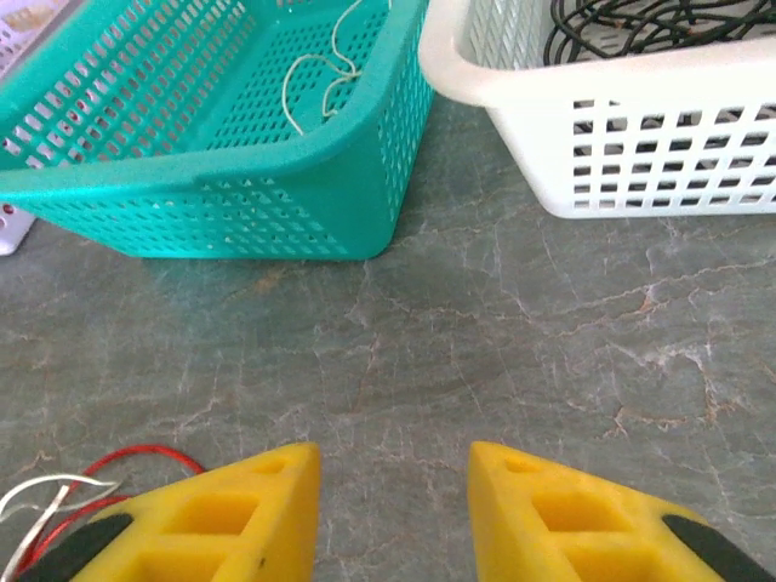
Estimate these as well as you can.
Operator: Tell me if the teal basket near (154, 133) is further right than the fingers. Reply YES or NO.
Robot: NO.
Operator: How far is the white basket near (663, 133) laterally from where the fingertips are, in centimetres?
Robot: 8.8 cm right.
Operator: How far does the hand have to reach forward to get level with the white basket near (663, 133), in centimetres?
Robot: Roughly 9.1 cm.
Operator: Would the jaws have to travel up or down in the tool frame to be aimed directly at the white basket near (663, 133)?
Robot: Up.
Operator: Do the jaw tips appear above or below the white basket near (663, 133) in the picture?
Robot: Below.
